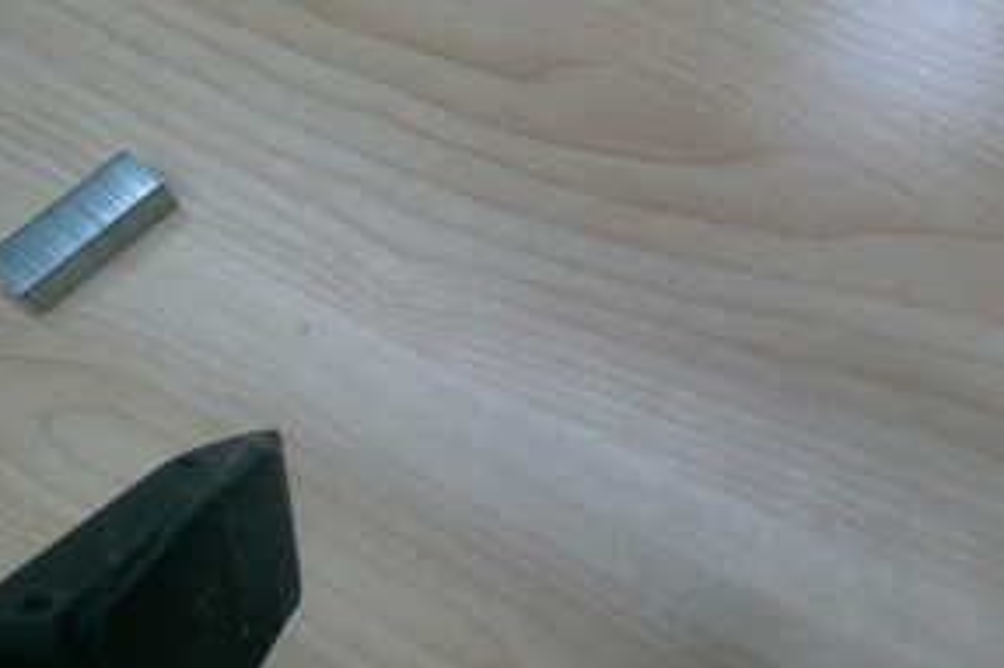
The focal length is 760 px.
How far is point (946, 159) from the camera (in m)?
0.183
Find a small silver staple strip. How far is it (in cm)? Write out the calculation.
Pixel: (82, 229)
Endpoints: (8, 289), (153, 173)
Span in pixels = sqrt((153 - 8)**2 + (289 - 173)**2) = 186 px
Real span ~ 3.6 cm
Distance = focal length * real span / span in pixels = 760 * 3.6 / 186 = 14.7 cm
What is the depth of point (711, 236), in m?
0.172
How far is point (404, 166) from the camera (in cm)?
17.2
